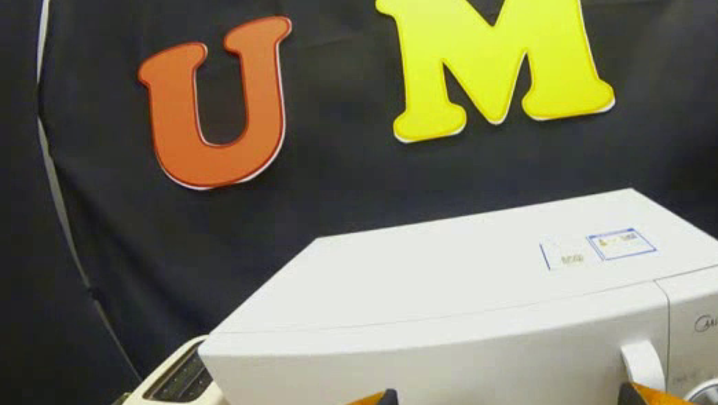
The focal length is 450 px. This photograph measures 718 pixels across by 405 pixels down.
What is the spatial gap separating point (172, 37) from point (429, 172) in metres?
0.544

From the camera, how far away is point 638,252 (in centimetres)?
25.7

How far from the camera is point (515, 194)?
0.640m

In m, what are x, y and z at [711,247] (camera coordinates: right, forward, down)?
(0.238, 0.227, 0.036)

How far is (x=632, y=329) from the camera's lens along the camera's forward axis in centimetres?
20.6

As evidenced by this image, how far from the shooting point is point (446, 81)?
635mm

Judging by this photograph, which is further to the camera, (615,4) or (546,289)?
(615,4)

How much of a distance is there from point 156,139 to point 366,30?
0.413 m

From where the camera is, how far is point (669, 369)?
20.6cm

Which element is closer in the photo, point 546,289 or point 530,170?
point 546,289

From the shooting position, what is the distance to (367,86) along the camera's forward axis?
0.655 m

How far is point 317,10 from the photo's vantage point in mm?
653

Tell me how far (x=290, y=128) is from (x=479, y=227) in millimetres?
383

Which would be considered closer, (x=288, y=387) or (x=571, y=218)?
(x=288, y=387)

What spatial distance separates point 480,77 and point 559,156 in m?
0.185

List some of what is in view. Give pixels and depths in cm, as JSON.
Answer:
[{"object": "white microwave", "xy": [491, 353], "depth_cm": 23.1}]

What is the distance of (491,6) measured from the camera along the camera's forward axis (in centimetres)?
60.2

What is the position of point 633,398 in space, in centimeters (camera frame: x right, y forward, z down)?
(9.0, 11.7, 8.1)
